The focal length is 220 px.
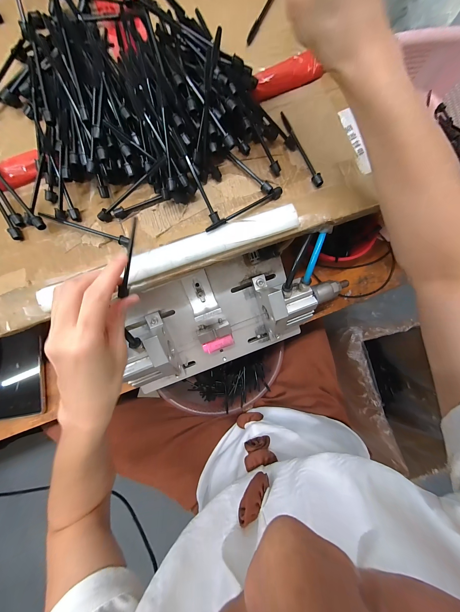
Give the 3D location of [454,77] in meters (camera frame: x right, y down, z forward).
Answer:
(0.410, -0.418, 0.394)

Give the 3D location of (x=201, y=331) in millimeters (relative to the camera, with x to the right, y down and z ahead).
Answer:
(-45, 39, 337)

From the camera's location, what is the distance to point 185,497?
40.9 cm

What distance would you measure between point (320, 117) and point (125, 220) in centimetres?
26.7

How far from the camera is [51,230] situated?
24.7 cm

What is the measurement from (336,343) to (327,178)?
59.6 cm

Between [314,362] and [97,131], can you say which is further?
[314,362]

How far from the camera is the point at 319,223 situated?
0.253m

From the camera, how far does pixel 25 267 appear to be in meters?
0.241

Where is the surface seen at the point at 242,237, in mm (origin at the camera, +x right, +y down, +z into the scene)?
(14, -76, 238)

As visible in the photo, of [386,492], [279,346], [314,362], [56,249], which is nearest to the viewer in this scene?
[386,492]

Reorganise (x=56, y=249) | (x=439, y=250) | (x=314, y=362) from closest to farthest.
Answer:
(x=439, y=250)
(x=56, y=249)
(x=314, y=362)

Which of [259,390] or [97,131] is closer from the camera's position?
[97,131]

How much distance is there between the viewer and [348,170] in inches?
10.15

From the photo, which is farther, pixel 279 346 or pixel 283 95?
pixel 279 346

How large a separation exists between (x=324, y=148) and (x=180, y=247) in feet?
0.697

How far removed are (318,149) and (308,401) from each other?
0.460 meters

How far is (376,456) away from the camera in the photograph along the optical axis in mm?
657

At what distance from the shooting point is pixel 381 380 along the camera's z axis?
946 mm

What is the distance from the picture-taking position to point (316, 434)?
0.404 m

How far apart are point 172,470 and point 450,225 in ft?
1.811

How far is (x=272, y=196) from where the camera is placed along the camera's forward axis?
0.248m

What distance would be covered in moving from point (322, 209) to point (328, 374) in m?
0.383
